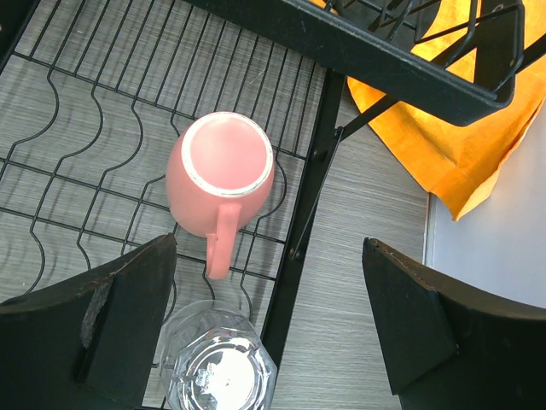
Which way should the camera pan to bring the dish rack at (105, 80) to the centre of the view, right or left?
A. left B. right
-> A.
If the frame stays fixed, which way must the picture move to put the dish rack at (105, 80) in the centre, left or right?
A. left B. right
-> B.
